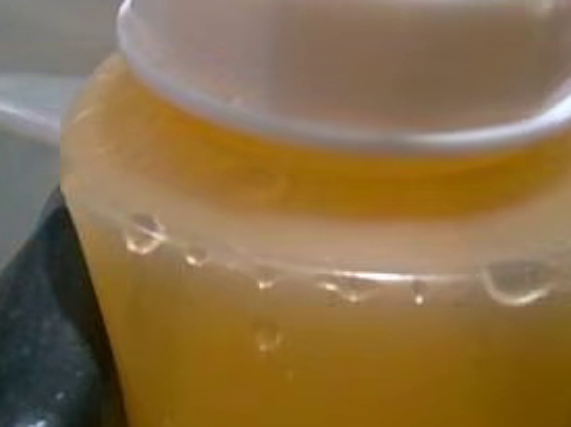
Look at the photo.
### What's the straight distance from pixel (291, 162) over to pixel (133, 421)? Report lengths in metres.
0.023 m

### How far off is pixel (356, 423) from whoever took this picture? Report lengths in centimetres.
5.9 cm

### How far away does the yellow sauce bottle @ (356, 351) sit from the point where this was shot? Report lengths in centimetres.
5.6 cm

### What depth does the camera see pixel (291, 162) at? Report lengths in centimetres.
5.9 cm

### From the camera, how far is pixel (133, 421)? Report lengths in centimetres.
6.5 cm

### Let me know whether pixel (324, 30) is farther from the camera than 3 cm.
Yes

